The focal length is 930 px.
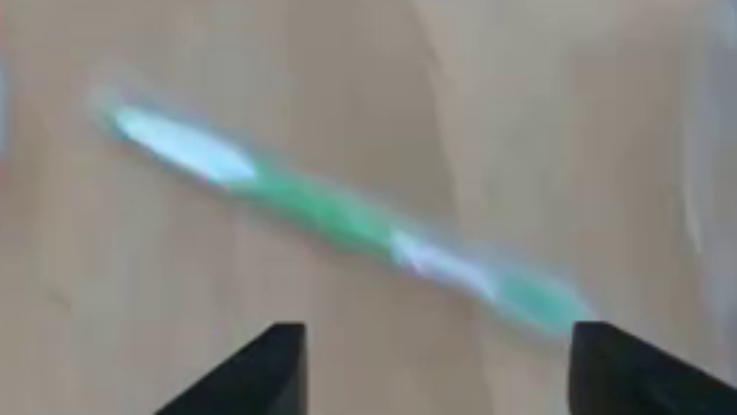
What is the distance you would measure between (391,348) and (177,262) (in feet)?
0.250

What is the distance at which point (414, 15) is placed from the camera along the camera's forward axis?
0.338 metres

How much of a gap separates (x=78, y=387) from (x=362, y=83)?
139 millimetres

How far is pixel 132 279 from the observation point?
0.295 meters

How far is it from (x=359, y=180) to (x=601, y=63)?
0.093 metres

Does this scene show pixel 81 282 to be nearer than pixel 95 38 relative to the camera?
Yes

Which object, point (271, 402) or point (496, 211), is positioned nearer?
point (271, 402)

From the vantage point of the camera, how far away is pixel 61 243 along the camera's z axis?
305mm

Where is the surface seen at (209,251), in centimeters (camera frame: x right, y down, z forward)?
(-5.2, 1.4, 29.6)

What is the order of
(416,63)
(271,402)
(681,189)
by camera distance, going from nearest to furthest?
1. (271,402)
2. (681,189)
3. (416,63)

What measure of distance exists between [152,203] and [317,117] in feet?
0.208

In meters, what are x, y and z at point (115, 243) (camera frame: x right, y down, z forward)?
(-0.084, 0.012, 0.303)

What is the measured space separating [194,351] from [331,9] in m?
0.140

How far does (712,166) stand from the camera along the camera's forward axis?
289mm

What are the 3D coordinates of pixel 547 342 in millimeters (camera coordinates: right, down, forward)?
(51, 39, 266)

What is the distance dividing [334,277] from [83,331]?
0.265ft

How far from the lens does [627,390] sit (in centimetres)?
8.7

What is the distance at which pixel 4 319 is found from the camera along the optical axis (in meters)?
0.292

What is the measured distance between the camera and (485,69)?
32.1 cm

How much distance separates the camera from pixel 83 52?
1.146 feet

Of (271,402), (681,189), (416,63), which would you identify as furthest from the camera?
(416,63)

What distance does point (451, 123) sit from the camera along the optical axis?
1.018 feet
